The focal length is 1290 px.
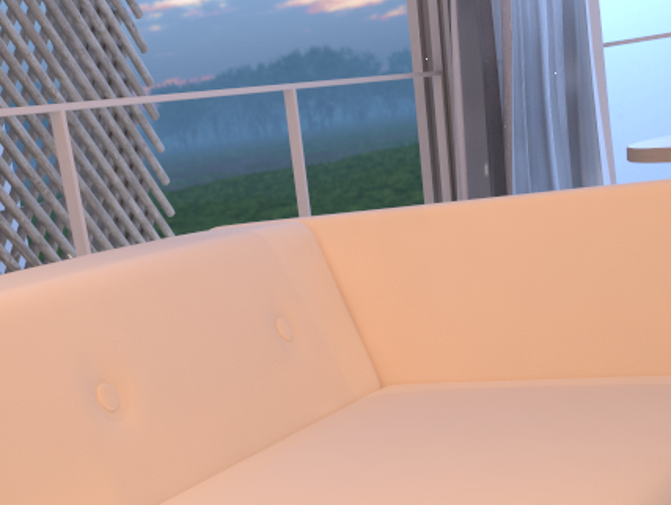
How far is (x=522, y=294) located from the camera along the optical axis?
1.11 m

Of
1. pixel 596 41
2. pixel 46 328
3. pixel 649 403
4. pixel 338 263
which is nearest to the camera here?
pixel 46 328

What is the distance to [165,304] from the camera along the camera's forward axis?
964 mm

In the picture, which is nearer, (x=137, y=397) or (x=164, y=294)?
(x=137, y=397)

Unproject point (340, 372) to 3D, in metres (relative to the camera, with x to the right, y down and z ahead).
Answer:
(0.00, 0.10, 1.13)

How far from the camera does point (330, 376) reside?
3.64 feet

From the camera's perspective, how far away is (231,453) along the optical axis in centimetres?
95

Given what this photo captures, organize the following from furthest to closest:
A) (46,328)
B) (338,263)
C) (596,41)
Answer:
(596,41)
(338,263)
(46,328)

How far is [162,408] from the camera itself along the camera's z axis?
2.99ft

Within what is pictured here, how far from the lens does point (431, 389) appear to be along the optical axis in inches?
43.3

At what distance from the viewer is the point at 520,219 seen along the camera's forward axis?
1.11 meters

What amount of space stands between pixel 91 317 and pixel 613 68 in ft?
27.0

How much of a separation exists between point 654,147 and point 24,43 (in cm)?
293

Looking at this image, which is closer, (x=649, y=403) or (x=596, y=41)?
(x=649, y=403)

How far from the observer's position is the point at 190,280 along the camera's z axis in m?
1.00

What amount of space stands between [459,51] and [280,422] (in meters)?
1.57

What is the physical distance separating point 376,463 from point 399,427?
105 mm

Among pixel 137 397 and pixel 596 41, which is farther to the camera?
pixel 596 41

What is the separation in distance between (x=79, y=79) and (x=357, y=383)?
12.0ft

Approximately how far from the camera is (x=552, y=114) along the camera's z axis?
257 centimetres

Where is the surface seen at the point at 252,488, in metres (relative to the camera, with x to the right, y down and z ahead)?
(-0.05, 0.15, 0.83)

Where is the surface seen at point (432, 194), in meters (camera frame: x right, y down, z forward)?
(0.19, -0.10, 2.67)

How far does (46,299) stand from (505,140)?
1.81 metres
